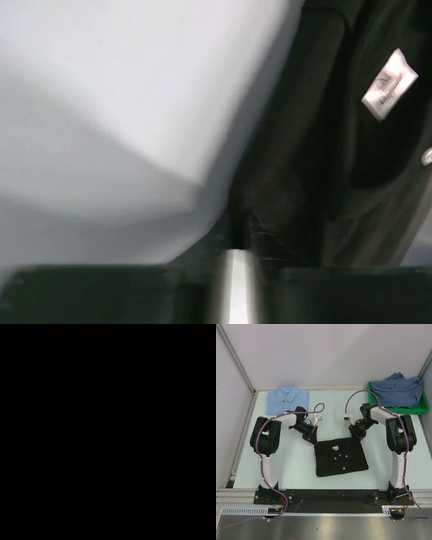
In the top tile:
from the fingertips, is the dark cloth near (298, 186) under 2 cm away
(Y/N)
N
